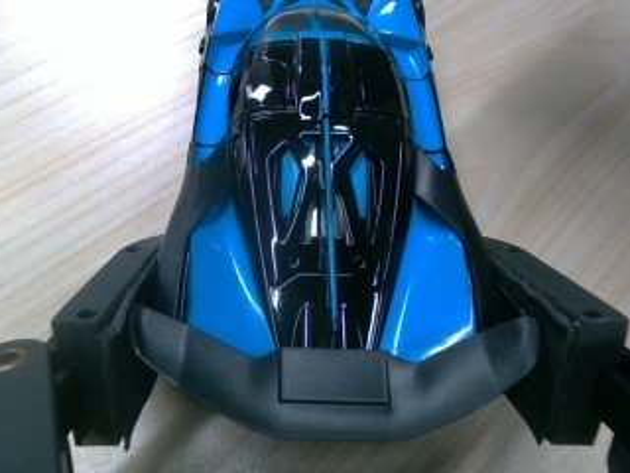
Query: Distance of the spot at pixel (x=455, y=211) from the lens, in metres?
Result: About 0.083 metres
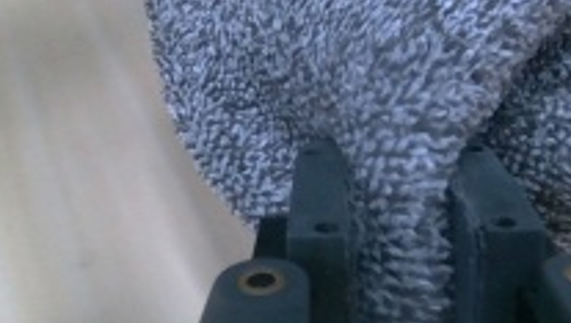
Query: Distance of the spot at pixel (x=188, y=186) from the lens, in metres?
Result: About 0.209 metres
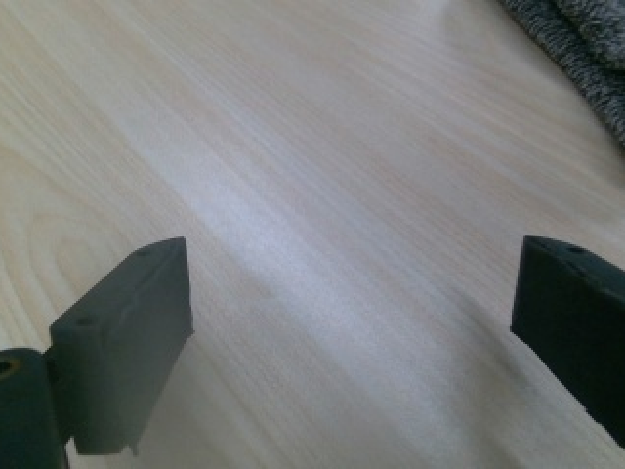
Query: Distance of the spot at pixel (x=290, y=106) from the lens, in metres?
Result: About 0.151 metres
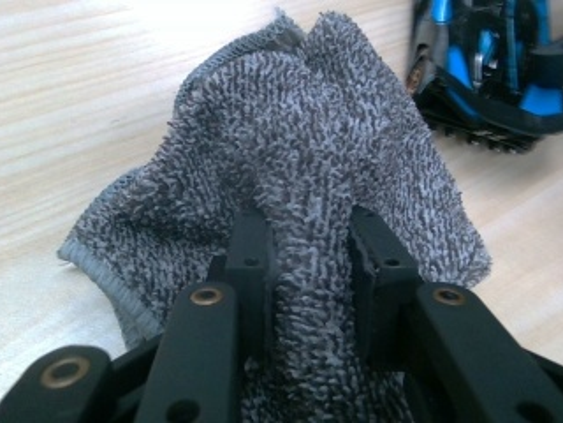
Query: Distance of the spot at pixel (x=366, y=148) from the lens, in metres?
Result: About 0.096 metres
